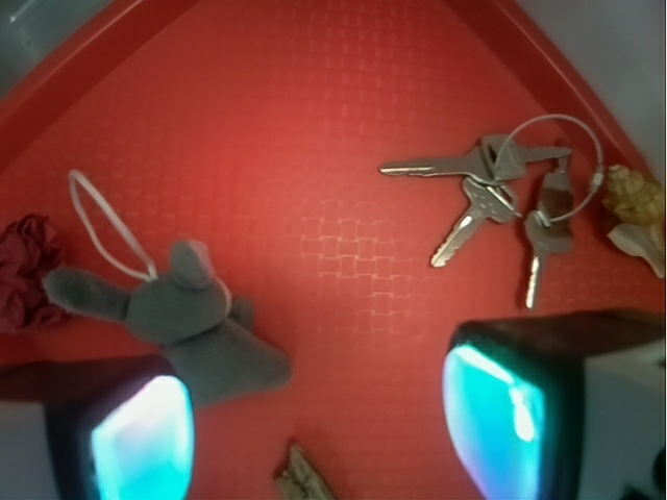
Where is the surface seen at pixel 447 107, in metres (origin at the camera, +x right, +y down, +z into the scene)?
(0.064, -0.072, 0.164)

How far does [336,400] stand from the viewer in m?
0.153

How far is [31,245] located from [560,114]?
24.8 cm

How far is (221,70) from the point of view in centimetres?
15.5

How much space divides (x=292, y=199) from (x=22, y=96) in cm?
13.1

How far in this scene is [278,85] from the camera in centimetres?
15.7

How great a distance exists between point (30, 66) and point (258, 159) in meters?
0.119

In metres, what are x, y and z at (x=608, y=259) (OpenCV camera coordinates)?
(0.152, 0.002, 0.168)

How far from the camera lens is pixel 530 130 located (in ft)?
0.549

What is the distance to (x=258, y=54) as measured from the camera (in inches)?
6.19

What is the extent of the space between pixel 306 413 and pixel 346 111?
13.9 centimetres

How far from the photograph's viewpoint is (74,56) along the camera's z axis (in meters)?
0.141

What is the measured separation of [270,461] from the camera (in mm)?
149

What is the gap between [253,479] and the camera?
0.148 meters
